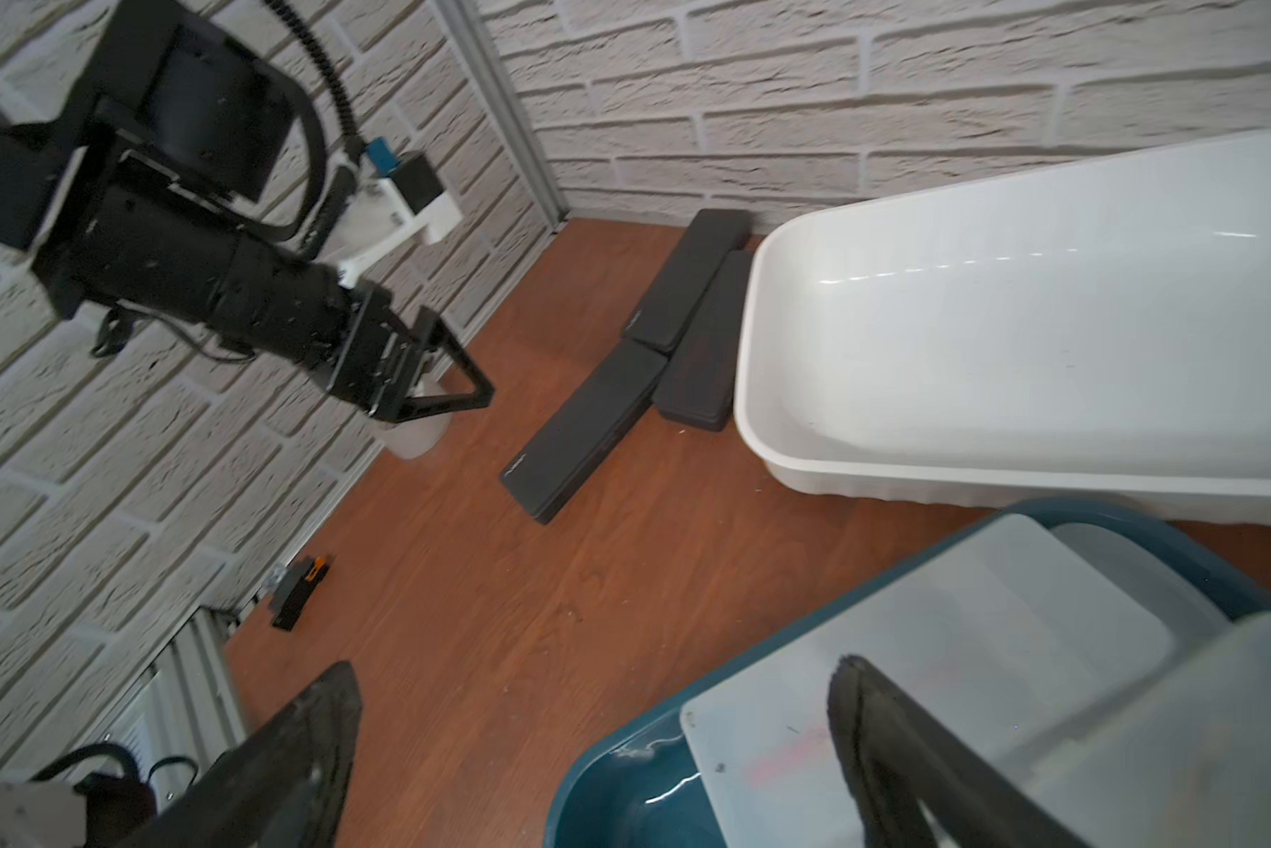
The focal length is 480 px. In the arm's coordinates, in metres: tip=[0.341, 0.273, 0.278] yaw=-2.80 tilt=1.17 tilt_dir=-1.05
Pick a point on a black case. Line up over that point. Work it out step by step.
Black case: at (549, 469)
Where the gripper would land: (741, 764)
Error right in the image ≈ -0.153 m
Error up in the image ≈ 0.225 m
Image right, in the arm's axes = (cos(yaw), sin(yaw)) = (cos(-2.80), sin(-2.80)) = (-0.942, -0.335)
Image up, in the arm's axes = (-sin(yaw), cos(yaw)) = (0.335, -0.942)
Move = error right × image right + error up × image up = -0.153 × (-0.942, -0.335) + 0.225 × (0.335, -0.942) = (0.220, -0.161) m
Goal = tip + move = (0.341, 0.273) + (0.220, -0.161) = (0.561, 0.112) m
Distance to move = √(0.220² + (-0.161)²) = 0.273 m
Lined up already (within 0.02 m)? 0.273 ≥ 0.02, so no
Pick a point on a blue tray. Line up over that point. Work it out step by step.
Blue tray: at (630, 799)
Where the gripper would land: (741, 764)
Error right in the image ≈ -0.084 m
Error up in the image ≈ -0.010 m
Image right, in the arm's axes = (cos(yaw), sin(yaw)) = (cos(-2.80), sin(-2.80)) = (-0.942, -0.335)
Image up, in the arm's axes = (-sin(yaw), cos(yaw)) = (0.335, -0.942)
Move = error right × image right + error up × image up = -0.084 × (-0.942, -0.335) + (-0.010) × (0.335, -0.942) = (0.076, 0.038) m
Goal = tip + move = (0.341, 0.273) + (0.076, 0.038) = (0.417, 0.311) m
Distance to move = √(0.076² + 0.038²) = 0.085 m
Lined up already (within 0.02 m)? 0.085 ≥ 0.02, so no
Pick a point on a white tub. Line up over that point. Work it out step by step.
White tub: at (1001, 340)
Where the gripper would land: (741, 764)
Error right in the image ≈ 0.226 m
Error up in the image ≈ 0.251 m
Image right, in the arm's axes = (cos(yaw), sin(yaw)) = (cos(-2.80), sin(-2.80)) = (-0.942, -0.335)
Image up, in the arm's axes = (-sin(yaw), cos(yaw)) = (0.335, -0.942)
Move = error right × image right + error up × image up = 0.226 × (-0.942, -0.335) + 0.251 × (0.335, -0.942) = (-0.129, -0.312) m
Goal = tip + move = (0.341, 0.273) + (-0.129, -0.312) = (0.212, -0.039) m
Distance to move = √((-0.129)² + (-0.312)²) = 0.338 m
Lined up already (within 0.02 m)? 0.338 ≥ 0.02, so no
